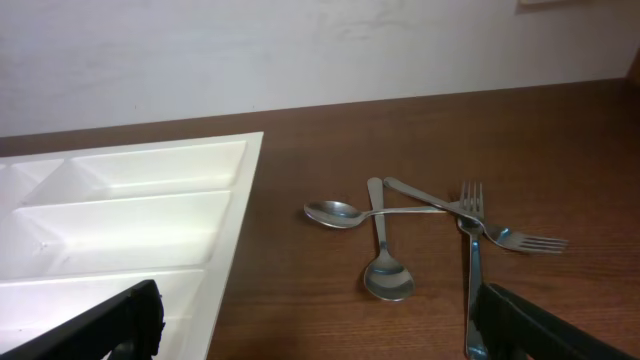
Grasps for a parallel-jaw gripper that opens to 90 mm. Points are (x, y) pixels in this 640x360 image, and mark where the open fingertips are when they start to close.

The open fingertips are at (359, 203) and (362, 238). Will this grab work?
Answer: No

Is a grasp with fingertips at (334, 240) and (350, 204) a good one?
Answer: Yes

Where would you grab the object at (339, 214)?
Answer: [[302, 208], [331, 242]]

